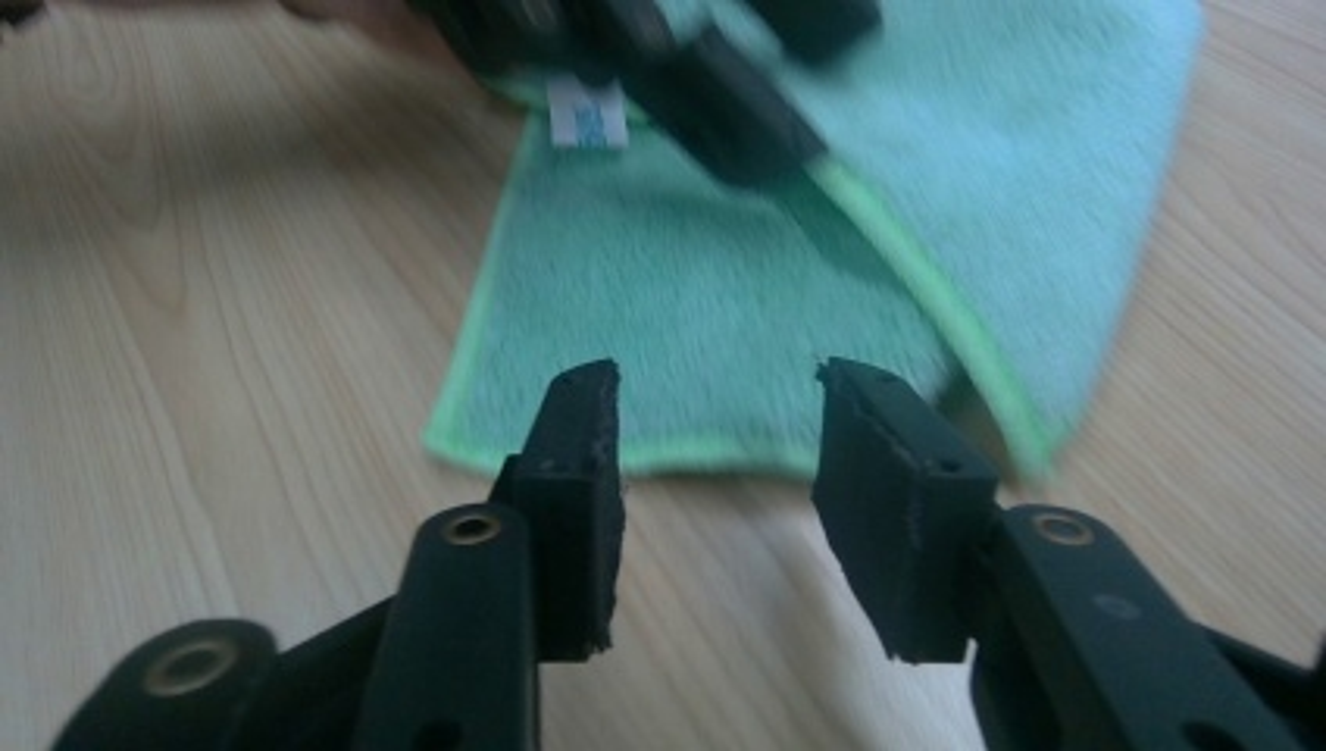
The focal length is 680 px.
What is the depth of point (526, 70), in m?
0.117
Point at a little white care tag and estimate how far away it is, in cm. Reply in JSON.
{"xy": [586, 111], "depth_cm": 15.0}
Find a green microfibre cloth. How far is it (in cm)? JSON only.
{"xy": [936, 107], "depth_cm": 17.0}
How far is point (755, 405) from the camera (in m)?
0.131
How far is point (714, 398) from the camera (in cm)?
13.5
